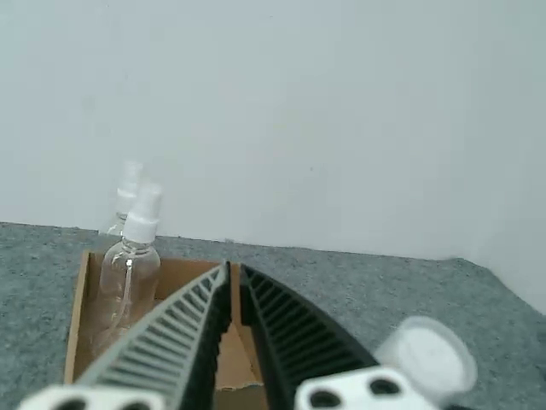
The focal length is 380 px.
Along the viewing direction, how far away is the spot at <346, 276>? Answer: 0.556 m.
Which is farther away in this picture, the spot at <467, 339> or the spot at <541, 304>? Answer: The spot at <541, 304>.
Give me the range from the camera to the spot at <177, 201>. Answer: 0.509 m.
What margin of depth does the spot at <263, 151> have over the spot at <136, 207>? Answer: 0.252 m.
Estimate the real-world distance between the spot at <467, 344> and the spot at <346, 276>. Answer: 0.173 m.
Estimate the distance between the camera and the spot at <467, 344>. Answer: 0.494 m.
How distant is the spot at <136, 207> from the spot at <541, 304>? Answer: 0.683 m.
